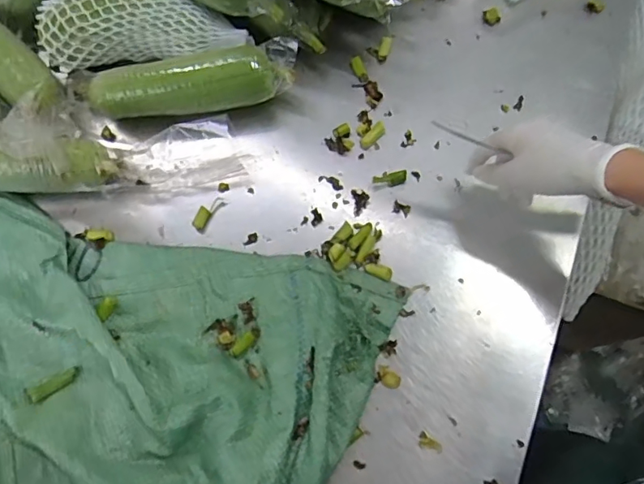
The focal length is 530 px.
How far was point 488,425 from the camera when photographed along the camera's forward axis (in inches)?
19.78

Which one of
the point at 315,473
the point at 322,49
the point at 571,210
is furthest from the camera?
the point at 322,49

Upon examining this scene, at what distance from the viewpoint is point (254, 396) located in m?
0.508

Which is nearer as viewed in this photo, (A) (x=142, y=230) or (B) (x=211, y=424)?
(B) (x=211, y=424)

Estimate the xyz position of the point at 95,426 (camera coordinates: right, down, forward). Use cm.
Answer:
(-21.1, 17.0, 51.6)

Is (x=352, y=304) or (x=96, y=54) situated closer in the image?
(x=352, y=304)

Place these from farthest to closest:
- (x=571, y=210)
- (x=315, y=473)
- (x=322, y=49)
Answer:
(x=322, y=49)
(x=571, y=210)
(x=315, y=473)

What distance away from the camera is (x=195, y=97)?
562 millimetres

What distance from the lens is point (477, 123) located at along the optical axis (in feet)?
1.877

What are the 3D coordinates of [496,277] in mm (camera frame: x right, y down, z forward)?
(178, 35, 534)

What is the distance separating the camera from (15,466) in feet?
1.712

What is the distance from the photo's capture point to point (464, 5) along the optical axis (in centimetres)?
61.5

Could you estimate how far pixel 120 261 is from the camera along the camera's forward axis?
0.567 meters

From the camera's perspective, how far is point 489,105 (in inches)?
22.64

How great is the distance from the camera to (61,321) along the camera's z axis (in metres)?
0.526

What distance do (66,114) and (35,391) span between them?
29.3 cm

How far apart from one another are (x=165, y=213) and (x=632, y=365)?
1.093m

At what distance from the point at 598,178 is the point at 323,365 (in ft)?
0.931

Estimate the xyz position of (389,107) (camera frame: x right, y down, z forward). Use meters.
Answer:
(0.077, -0.153, 0.587)

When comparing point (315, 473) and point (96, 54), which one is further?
point (96, 54)

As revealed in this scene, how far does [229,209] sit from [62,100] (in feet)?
0.774

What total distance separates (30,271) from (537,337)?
518mm

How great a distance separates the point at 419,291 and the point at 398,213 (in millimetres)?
85
